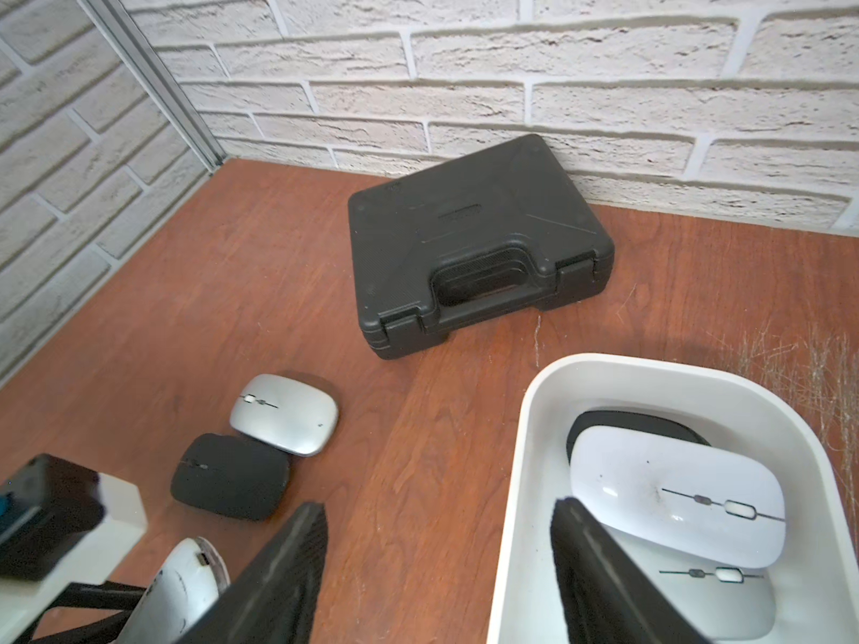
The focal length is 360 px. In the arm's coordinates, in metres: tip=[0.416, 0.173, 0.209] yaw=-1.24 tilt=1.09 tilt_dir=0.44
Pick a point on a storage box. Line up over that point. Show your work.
Storage box: at (662, 366)
Spot straight below the gripper: (499, 566)
Error right in the picture ≈ 0.123 m
Error up in the picture ≈ 0.104 m
Picture right, in the arm's axes = (cos(yaw), sin(yaw)) = (cos(-1.24), sin(-1.24)) = (0.325, -0.946)
Picture up, in the arm's axes = (-sin(yaw), cos(yaw)) = (0.946, 0.325)
Move = error right * picture right + error up * picture up = 0.123 * (0.325, -0.946) + 0.104 * (0.946, 0.325) = (0.138, -0.083) m
New position = tip + move = (0.416, 0.173) + (0.138, -0.083) = (0.554, 0.090) m
Distance to move = sqrt(0.138^2 + (-0.083)^2) = 0.161 m
Already lined up (within 0.02 m)? 0.161 >= 0.02, so no
